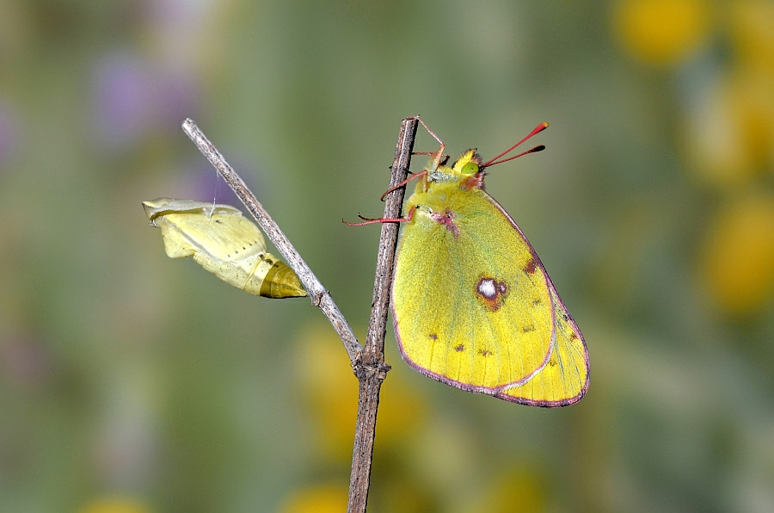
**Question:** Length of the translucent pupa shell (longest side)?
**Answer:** Approximately 21 mm

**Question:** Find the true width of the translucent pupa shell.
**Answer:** Approximately 7 mm

